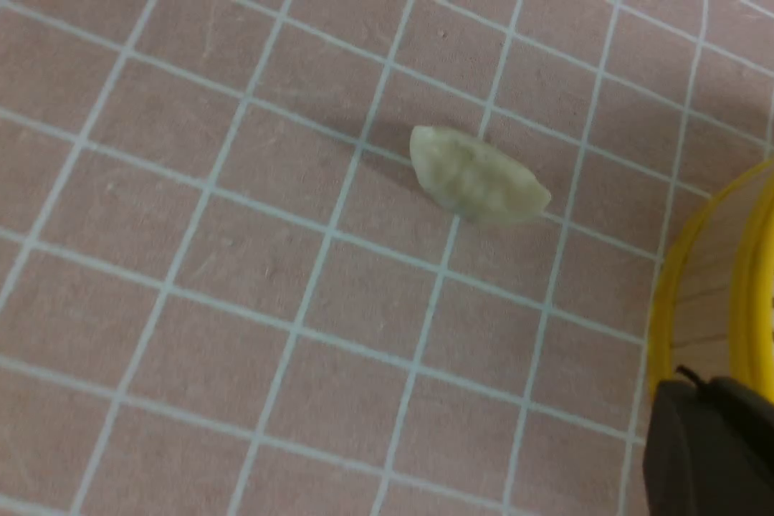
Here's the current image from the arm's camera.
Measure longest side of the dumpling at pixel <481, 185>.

0.062 m

